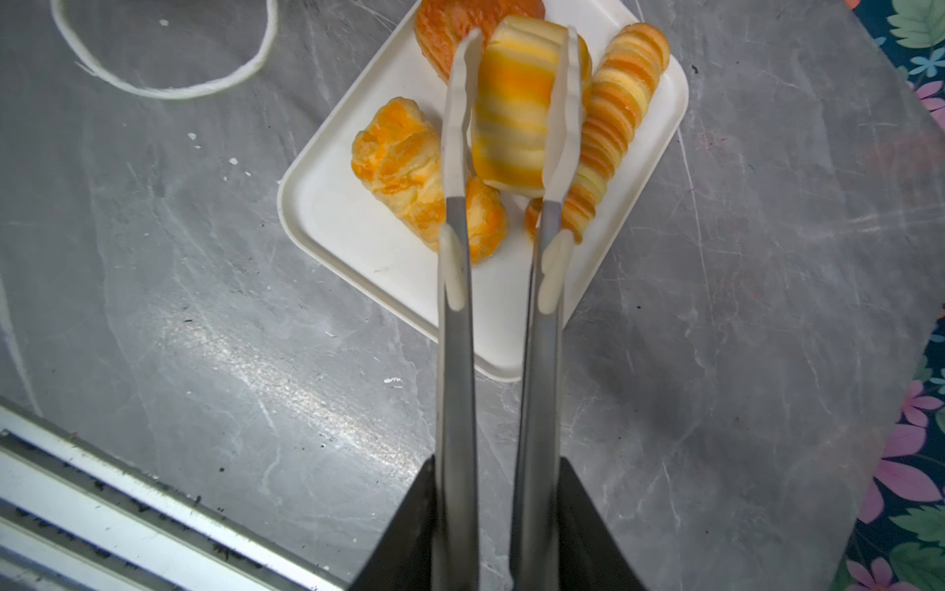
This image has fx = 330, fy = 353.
<question>If the gripper's shell got scuffed by the flaky golden pastry located at (409, 169), which side, right or left in the camera's view, would the scuff least likely be on?</question>
<answer>right</answer>
<question>Looking through the back of a transparency of this image, is the ridged long roll located at (613, 128) on the right or left of the darker brown bun located at (439, 25)?</question>
<answer>left</answer>
<question>In a copy of this image mirrored left-to-right, is the flaky golden pastry located at (409, 169) to the left or right of the ridged long roll located at (613, 128)?</question>
<answer>right</answer>
